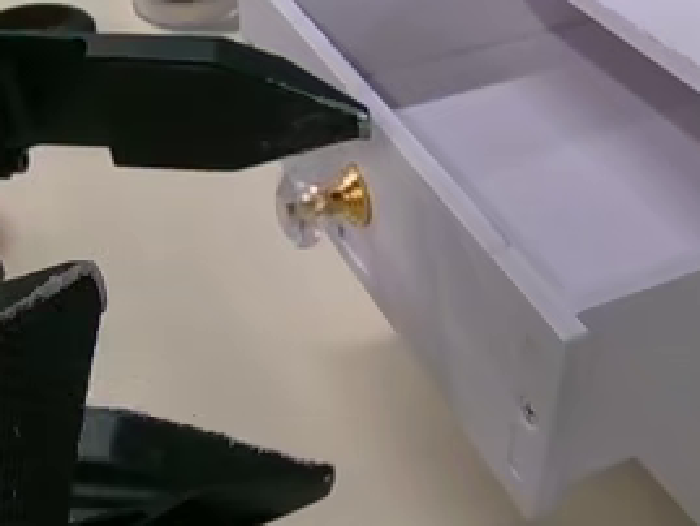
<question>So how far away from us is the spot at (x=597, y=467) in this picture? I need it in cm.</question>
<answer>18.6 centimeters, roughly.</answer>
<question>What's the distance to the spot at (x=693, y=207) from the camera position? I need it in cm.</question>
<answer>Estimated at 24.4 centimeters.</answer>
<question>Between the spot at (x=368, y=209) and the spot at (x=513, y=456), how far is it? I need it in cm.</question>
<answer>Around 6.1 centimeters, point to point.</answer>
